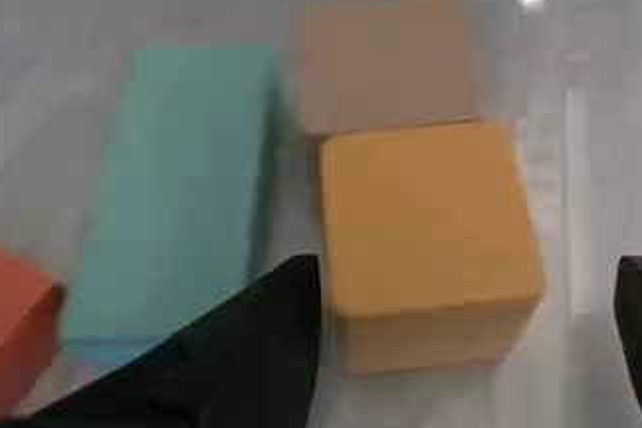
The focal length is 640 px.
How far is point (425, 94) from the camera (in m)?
0.11
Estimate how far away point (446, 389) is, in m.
0.11
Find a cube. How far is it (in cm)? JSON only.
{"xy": [436, 280], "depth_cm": 9.0}
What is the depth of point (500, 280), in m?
0.09
